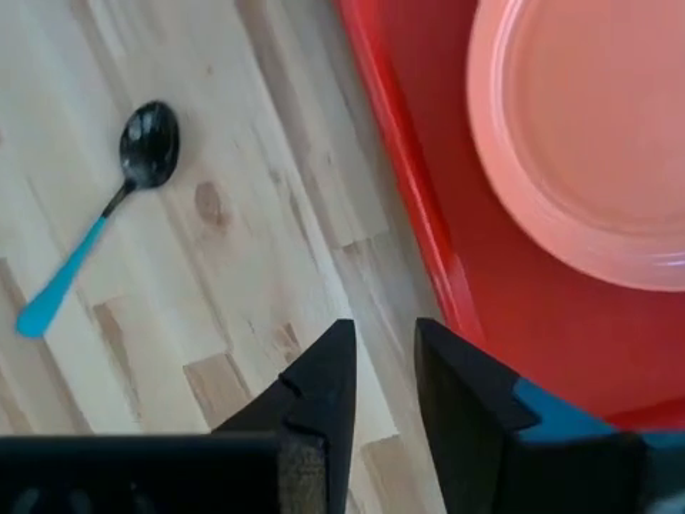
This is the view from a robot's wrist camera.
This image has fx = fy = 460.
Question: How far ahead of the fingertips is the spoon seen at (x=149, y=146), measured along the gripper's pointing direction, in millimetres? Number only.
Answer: 201

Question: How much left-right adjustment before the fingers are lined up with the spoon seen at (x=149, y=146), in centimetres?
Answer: left: 13.5

